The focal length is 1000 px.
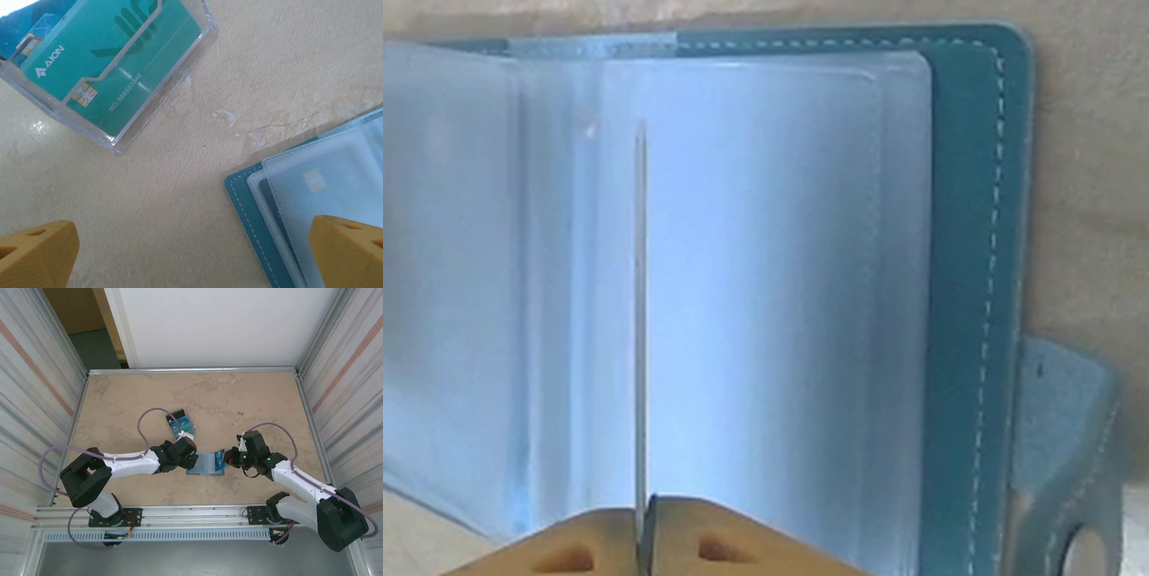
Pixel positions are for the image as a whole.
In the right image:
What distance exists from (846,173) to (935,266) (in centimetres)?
1.9

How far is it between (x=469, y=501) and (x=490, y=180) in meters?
0.069

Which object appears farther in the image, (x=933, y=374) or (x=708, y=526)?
(x=933, y=374)

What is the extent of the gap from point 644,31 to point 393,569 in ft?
0.505

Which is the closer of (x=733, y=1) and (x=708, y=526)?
(x=708, y=526)

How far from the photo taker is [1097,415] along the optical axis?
0.416 ft

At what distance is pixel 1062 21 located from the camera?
0.130 meters

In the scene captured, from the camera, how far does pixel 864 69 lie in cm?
14.1

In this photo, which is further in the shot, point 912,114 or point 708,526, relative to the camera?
point 912,114

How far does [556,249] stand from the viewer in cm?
18.1

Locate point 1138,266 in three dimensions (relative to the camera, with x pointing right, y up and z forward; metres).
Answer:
(0.046, 0.003, 0.130)

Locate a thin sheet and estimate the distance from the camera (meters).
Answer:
(644, 326), 0.171 meters

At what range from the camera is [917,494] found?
144 millimetres

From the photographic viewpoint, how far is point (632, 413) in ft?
0.578

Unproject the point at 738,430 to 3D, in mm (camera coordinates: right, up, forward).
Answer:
(-5, -22, 162)

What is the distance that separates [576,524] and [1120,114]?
0.084 metres

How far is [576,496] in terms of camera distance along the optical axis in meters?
0.188

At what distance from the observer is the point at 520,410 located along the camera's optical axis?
19.4 centimetres
